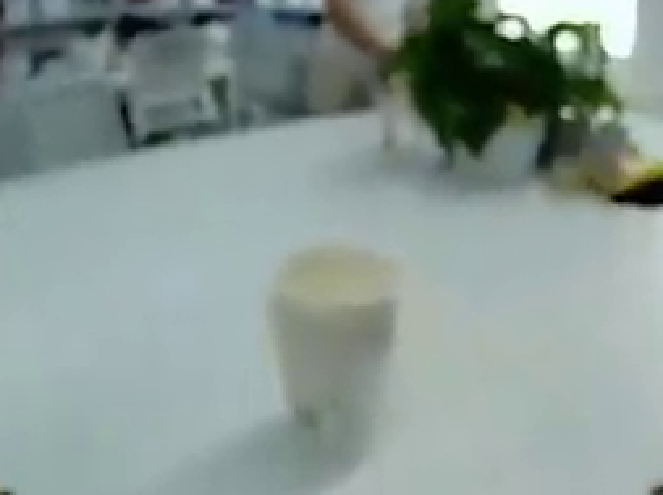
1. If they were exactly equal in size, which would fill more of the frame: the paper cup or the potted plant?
the paper cup
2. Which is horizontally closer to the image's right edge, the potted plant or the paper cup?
the potted plant
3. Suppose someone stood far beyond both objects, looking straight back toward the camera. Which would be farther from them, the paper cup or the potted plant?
the paper cup
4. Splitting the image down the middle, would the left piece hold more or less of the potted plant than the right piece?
less
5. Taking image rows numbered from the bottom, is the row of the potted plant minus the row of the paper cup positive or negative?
positive
